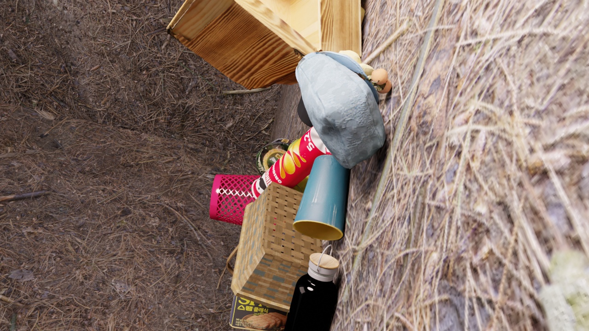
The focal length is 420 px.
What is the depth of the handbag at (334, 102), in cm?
57.7
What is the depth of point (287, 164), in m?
0.844
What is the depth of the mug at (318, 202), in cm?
67.1
